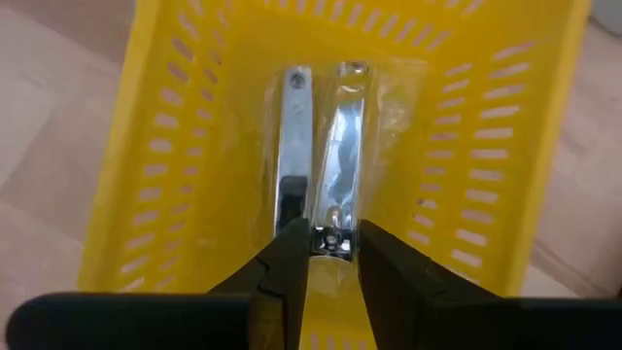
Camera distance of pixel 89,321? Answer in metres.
0.03m.

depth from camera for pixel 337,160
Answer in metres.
0.11m.

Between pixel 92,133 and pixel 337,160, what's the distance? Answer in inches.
4in.

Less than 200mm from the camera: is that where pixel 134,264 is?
Yes.

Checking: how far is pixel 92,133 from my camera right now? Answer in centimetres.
13cm.

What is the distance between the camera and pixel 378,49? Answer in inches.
5in.

